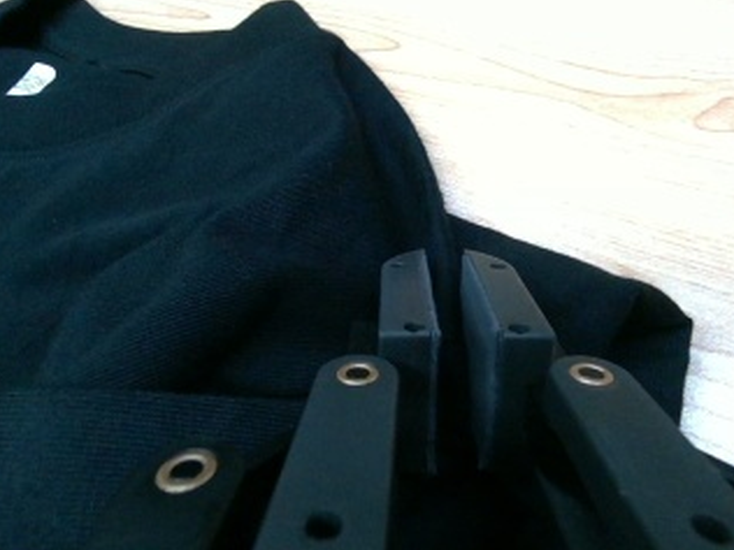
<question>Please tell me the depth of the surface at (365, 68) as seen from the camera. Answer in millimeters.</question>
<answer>Roughly 156 mm.</answer>
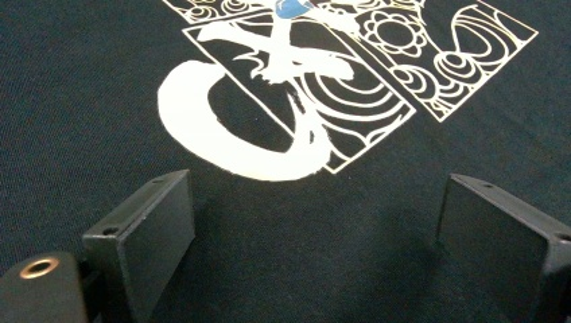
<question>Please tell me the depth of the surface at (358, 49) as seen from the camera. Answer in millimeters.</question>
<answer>Roughly 153 mm.</answer>
